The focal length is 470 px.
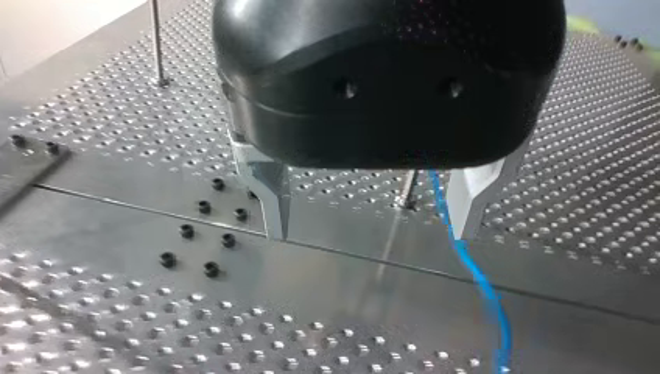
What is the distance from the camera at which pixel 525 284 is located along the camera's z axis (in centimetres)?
35.6

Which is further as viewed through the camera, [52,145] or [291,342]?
[52,145]

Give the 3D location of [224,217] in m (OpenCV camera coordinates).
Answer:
(-0.085, 0.016, 0.368)

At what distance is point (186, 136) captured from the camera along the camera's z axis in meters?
0.448

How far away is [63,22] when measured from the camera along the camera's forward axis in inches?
60.96

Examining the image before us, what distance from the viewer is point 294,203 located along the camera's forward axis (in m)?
0.393

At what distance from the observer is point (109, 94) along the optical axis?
486 mm

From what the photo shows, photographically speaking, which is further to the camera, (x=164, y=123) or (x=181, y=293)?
(x=164, y=123)

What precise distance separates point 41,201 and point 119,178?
0.187 feet

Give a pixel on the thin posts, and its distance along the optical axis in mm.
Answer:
(405,190), 405 mm

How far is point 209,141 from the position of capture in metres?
0.448

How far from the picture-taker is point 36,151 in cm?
39.4

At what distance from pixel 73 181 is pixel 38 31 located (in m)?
1.537

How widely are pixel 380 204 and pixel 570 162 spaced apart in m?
0.235

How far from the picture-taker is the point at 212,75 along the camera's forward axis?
550mm

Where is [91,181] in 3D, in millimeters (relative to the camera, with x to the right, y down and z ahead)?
(-193, -13, 379)

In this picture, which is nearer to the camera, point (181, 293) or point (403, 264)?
point (181, 293)

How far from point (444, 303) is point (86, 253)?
0.247 m
